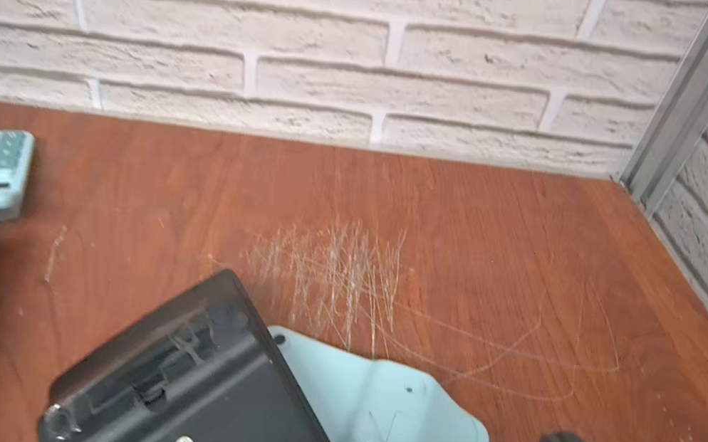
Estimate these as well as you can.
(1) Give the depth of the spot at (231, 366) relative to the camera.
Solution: 239 millimeters.
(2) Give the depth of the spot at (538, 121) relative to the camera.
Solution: 520 millimeters.
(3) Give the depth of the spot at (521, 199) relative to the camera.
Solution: 467 millimeters.
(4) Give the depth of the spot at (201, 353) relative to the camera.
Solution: 239 millimeters.
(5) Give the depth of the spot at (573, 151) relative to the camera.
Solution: 537 millimeters.
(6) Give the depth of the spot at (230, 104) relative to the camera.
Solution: 521 millimeters.
